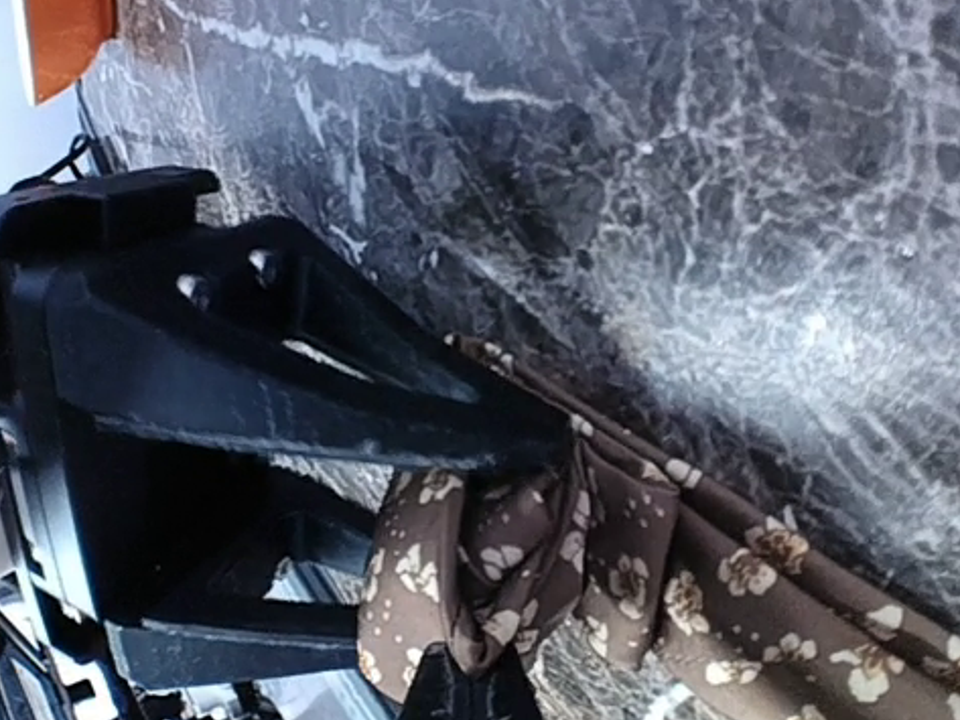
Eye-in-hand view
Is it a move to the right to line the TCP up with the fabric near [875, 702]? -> yes
